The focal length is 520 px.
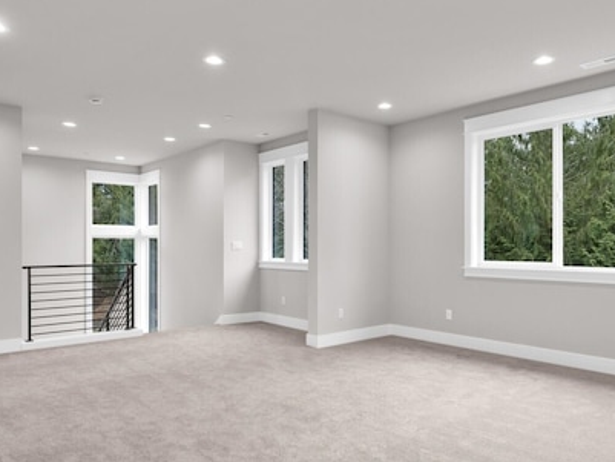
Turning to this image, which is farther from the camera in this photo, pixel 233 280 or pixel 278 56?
pixel 233 280

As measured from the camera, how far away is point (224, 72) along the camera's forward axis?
4683 mm

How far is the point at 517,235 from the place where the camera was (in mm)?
5324

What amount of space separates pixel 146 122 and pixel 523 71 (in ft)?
14.4

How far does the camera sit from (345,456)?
2755mm

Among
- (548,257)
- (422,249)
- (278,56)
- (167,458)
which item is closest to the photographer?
(167,458)

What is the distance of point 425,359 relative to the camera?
501cm

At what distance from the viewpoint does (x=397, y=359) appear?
504cm

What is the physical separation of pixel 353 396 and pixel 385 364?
110cm

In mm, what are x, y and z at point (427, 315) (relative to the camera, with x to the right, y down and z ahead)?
(1409, 994, 5986)

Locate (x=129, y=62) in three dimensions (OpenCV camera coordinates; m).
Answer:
(-1.46, -1.38, 4.44)

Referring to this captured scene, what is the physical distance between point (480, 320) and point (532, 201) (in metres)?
1.34

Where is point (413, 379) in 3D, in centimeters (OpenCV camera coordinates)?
(90, 126, 430)

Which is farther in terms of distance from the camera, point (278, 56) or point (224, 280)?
point (224, 280)

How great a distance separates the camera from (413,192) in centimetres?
617

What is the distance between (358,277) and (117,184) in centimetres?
576

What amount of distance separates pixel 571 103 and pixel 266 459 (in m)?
4.08

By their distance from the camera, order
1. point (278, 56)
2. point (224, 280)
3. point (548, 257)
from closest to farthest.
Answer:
point (278, 56)
point (548, 257)
point (224, 280)

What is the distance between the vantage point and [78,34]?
12.7 feet

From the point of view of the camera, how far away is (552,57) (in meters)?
4.13

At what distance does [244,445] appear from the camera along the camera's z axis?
9.59ft

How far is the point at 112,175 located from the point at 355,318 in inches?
231
